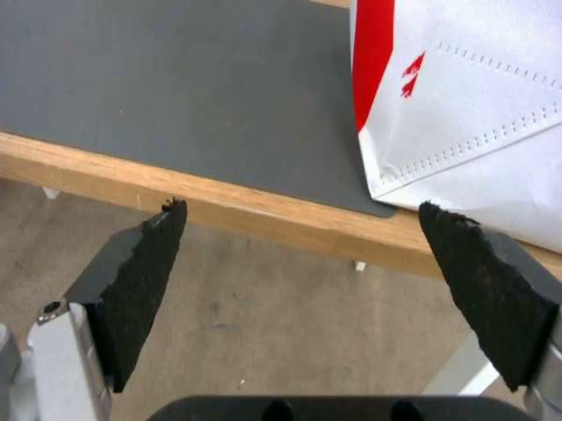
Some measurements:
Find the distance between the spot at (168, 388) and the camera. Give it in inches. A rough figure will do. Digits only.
34
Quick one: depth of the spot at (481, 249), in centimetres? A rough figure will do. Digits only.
9
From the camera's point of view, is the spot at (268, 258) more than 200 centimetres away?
no
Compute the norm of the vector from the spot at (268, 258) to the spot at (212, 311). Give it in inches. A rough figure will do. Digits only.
11
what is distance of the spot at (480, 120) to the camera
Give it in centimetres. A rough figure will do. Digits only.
19
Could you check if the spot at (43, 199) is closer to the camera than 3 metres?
yes
